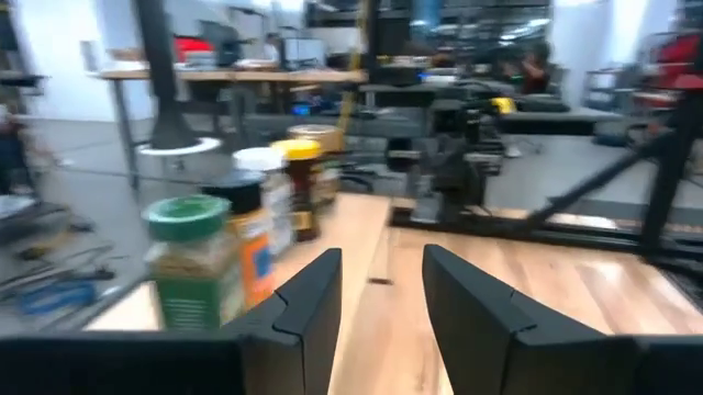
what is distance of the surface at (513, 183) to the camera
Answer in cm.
314.7 cm
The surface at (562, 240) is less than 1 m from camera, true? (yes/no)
yes
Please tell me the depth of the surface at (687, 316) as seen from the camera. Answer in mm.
506 mm
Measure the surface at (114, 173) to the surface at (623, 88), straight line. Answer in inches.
240.5 in
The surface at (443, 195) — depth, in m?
0.754 m
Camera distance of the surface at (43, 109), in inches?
165.5 in
